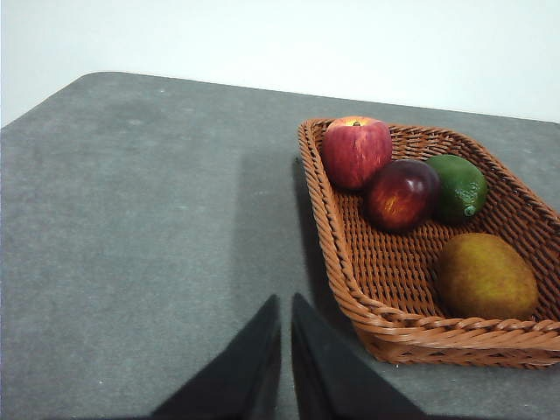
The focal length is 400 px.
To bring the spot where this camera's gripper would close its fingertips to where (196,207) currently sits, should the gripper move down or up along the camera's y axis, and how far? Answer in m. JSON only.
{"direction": "up", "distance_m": 0.032}

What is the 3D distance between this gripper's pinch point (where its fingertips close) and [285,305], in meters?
0.157

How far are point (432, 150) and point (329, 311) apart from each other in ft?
0.838

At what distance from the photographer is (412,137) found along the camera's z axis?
0.440 metres

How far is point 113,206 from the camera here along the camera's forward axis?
348mm

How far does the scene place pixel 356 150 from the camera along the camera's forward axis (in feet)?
1.192

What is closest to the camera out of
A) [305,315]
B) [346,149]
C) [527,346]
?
[305,315]

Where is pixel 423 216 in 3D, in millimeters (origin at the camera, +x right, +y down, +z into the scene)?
(116, 5, 336)

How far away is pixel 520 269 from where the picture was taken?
0.836 feet

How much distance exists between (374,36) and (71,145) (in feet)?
1.610

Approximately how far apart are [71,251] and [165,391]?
0.461 ft

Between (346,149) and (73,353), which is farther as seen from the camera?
(346,149)

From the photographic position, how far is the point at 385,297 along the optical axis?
28.3 cm

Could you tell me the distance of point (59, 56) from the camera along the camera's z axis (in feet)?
2.128

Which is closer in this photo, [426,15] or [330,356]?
[330,356]

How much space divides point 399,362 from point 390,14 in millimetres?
577

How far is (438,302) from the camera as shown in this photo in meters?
0.286

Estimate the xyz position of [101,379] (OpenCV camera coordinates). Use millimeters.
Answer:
(-100, 91, 215)

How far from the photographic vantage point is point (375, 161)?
0.367 meters

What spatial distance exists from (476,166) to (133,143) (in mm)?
370

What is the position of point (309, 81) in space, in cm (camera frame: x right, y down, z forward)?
(4.0, -22.7, 69.9)

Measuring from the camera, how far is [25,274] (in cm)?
27.0

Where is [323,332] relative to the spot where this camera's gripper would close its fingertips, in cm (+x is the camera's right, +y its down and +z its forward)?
(0.8, 0.0, -2.8)

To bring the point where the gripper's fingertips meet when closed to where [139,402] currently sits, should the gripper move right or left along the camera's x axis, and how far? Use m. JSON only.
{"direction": "left", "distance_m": 0.077}

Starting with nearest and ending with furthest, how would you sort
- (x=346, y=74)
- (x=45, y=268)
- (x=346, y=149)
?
(x=45, y=268), (x=346, y=149), (x=346, y=74)

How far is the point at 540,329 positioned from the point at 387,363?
0.285 feet
